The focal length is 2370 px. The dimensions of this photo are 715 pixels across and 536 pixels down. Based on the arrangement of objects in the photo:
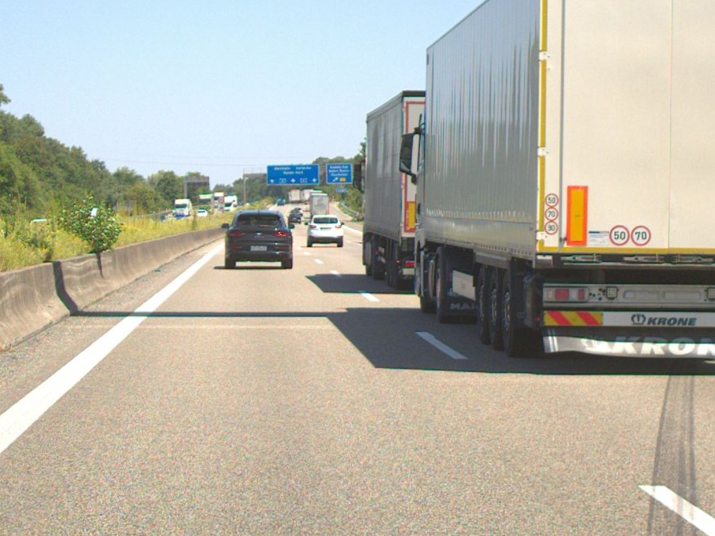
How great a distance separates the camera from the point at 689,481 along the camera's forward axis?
13865 millimetres

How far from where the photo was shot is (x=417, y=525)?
11.8 m

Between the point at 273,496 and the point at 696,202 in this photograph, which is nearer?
the point at 273,496

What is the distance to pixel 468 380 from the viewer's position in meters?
21.7

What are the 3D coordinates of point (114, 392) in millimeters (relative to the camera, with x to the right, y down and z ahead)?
(-2069, 1055, 20125)

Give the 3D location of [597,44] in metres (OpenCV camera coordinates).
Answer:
(2.18, -2.01, 21.53)

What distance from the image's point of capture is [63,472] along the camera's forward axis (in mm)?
13932

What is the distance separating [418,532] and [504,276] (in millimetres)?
16898

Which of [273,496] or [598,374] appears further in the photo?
[598,374]

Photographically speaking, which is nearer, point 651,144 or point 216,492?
point 216,492

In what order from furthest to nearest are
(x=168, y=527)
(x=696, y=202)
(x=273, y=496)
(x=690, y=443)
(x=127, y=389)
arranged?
(x=696, y=202) → (x=127, y=389) → (x=690, y=443) → (x=273, y=496) → (x=168, y=527)

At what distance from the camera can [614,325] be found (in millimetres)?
21754

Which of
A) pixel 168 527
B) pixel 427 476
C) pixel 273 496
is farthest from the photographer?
pixel 427 476

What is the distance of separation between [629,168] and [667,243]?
0.76 m

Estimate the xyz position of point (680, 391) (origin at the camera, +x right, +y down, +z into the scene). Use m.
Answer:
(2.84, 1.08, 20.94)

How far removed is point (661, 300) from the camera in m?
21.9

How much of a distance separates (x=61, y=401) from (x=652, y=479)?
6.57 metres

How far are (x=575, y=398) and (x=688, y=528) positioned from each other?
27.2ft

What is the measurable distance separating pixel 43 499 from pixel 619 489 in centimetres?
320

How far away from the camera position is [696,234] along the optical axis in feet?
70.9

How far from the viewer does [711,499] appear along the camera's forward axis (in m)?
13.0

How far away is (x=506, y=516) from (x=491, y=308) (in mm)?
20248

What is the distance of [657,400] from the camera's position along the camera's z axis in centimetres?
1987
